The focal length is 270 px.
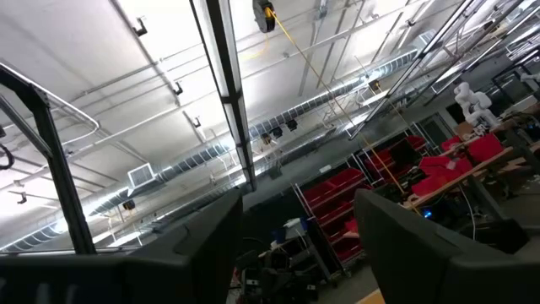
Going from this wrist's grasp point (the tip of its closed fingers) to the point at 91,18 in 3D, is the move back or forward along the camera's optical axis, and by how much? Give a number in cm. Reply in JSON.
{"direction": "forward", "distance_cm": 177.0}

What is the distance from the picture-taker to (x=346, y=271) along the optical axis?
374.0cm

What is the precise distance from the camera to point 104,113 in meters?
2.717

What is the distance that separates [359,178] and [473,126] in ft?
5.364

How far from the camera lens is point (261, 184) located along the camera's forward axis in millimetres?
4709

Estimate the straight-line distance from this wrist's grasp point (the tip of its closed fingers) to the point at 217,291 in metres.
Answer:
0.047

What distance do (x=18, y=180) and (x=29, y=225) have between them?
40.07 inches

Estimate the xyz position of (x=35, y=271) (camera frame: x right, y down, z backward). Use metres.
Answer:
(-0.031, 0.015, -0.036)

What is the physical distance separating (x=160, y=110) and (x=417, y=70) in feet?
12.766

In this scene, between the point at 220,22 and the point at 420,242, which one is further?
the point at 220,22

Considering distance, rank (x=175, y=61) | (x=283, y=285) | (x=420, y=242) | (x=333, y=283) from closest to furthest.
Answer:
(x=420, y=242)
(x=283, y=285)
(x=175, y=61)
(x=333, y=283)

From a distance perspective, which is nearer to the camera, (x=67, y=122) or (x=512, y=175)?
(x=67, y=122)

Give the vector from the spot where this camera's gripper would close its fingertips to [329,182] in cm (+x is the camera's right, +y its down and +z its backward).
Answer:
(87.1, 42.8, -410.0)

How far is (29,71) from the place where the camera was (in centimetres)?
201.4

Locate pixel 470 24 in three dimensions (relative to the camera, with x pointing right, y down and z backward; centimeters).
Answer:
(282.6, -184.6, -386.0)

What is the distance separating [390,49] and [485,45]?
65.90 inches

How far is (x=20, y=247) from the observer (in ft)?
11.583

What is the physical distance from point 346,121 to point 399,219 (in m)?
4.845

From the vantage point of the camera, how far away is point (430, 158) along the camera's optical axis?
2594mm

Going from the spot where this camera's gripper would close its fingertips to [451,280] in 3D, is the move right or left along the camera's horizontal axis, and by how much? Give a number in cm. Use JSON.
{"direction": "right", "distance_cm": 2.6}

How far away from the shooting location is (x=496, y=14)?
373.6 centimetres

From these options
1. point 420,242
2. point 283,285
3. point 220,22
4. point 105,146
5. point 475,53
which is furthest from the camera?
point 475,53

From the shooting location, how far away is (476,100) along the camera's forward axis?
2.826m

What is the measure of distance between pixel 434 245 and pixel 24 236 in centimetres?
481.5

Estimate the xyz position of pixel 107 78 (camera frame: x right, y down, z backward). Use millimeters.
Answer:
(-1431, -657, -2363)

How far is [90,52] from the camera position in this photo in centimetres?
210.0

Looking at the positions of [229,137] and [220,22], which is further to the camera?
[229,137]
